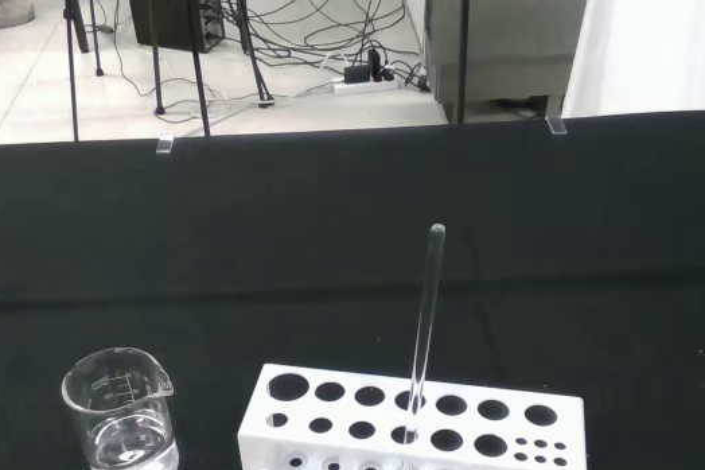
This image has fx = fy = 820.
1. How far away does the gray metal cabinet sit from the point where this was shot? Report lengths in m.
It's about 2.439 m away.
